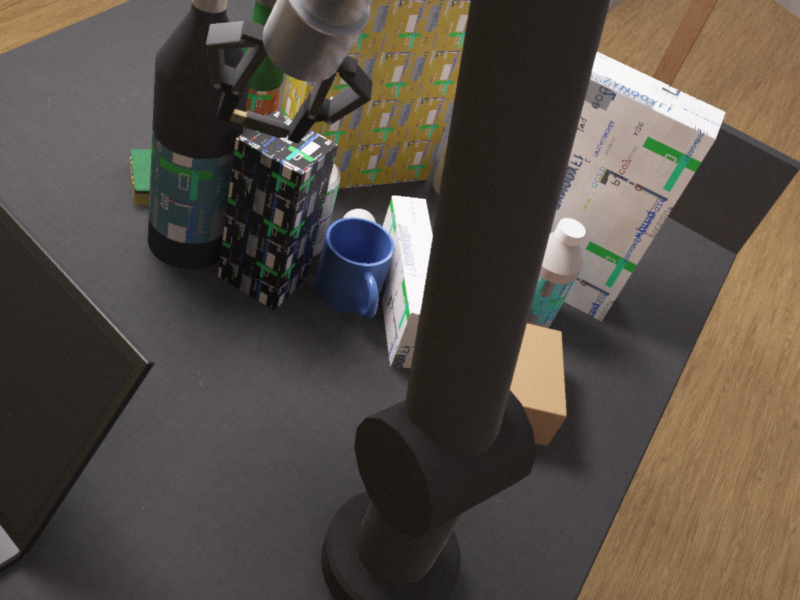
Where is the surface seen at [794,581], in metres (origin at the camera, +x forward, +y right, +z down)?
(1.692, 0.783, 0.559)

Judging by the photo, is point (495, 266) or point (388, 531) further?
point (388, 531)

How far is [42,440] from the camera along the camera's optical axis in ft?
2.198

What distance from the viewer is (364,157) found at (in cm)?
106.8

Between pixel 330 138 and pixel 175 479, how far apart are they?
1.487ft

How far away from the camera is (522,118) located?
0.433m

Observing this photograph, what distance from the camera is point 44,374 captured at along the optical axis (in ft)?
2.204

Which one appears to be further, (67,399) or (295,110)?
(295,110)

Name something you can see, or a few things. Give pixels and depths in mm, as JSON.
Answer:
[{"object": "bottle", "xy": [190, 145], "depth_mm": 815}]

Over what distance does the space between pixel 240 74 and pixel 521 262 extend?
28.3 cm

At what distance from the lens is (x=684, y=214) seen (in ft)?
4.350

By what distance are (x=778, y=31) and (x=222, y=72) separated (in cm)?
349.7

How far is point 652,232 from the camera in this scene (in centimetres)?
93.9

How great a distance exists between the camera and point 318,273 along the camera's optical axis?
0.948 m

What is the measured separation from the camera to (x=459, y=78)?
45.1cm

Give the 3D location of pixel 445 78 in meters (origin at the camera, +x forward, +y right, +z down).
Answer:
(1.025, 0.055, -0.266)

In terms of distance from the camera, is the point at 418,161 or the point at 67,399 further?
the point at 418,161

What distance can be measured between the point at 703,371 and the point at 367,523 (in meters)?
1.542
